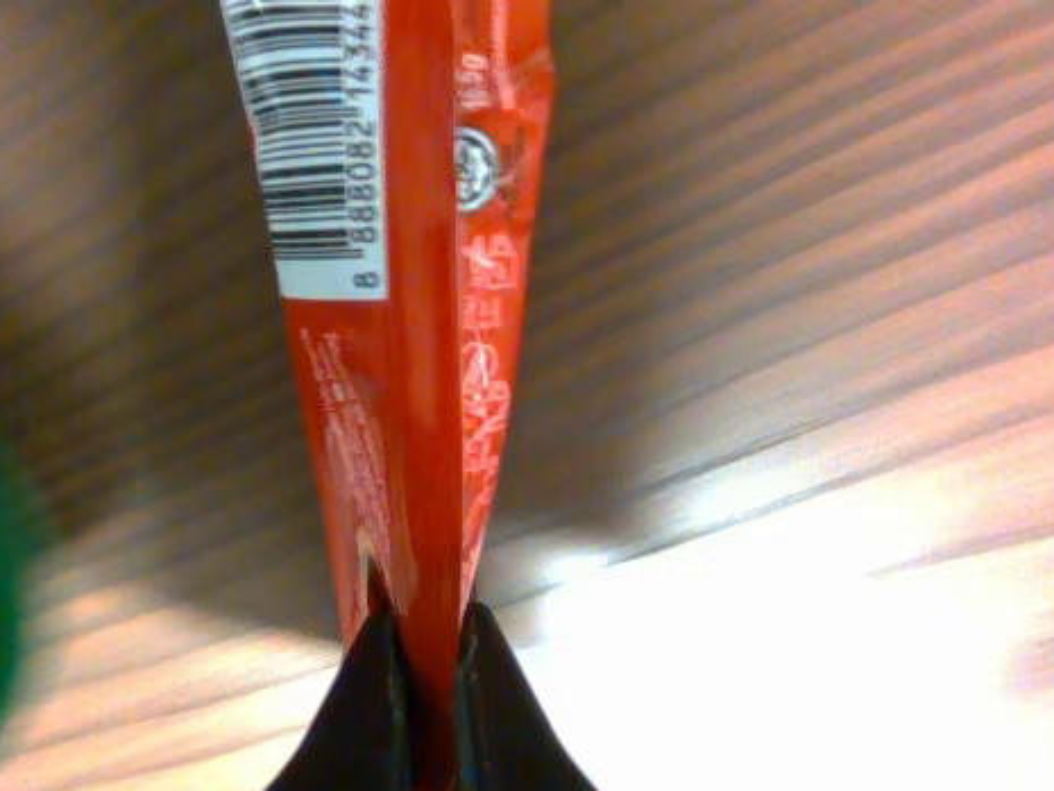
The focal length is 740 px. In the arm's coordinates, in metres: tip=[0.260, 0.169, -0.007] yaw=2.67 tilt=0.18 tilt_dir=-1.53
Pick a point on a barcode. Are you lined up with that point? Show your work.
Barcode: pixel (302, 41)
Spot straight below the gripper: (422, 643)
Error right in the picture ≈ -0.012 m
Error up in the picture ≈ 0.074 m
Picture right, in the arm's axes = (cos(yaw), sin(yaw)) = (cos(2.67), sin(2.67)) = (-0.891, 0.454)
Picture up, in the arm's axes = (-sin(yaw), cos(yaw)) = (-0.454, -0.891)
Move = error right * picture right + error up * picture up = -0.012 * (-0.891, 0.454) + 0.074 * (-0.454, -0.891) = (-0.023, -0.071) m
Goal = tip + move = (0.260, 0.169) + (-0.023, -0.071) = (0.237, 0.098) m
Length of the move = sqrt((-0.023)^2 + (-0.071)^2) = 0.075 m
Lined up (within 0.02 m)? 0.075 >= 0.02, so no
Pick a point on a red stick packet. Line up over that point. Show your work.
Red stick packet: pixel (393, 87)
Spot straight below the gripper: (422, 643)
Error right in the picture ≈ -0.003 m
Error up in the picture ≈ 0.069 m
Picture right, in the arm's axes = (cos(yaw), sin(yaw)) = (cos(2.67), sin(2.67)) = (-0.891, 0.454)
Picture up, in the arm's axes = (-sin(yaw), cos(yaw)) = (-0.454, -0.891)
Move = error right * picture right + error up * picture up = -0.003 * (-0.891, 0.454) + 0.069 * (-0.454, -0.891) = (-0.029, -0.063) m
Goal = tip + move = (0.260, 0.169) + (-0.029, -0.063) = (0.231, 0.106) m
Length of the move = sqrt((-0.029)^2 + (-0.063)^2) = 0.069 m
Lined up before the move (within 0.02 m)? 0.069 >= 0.02, so no
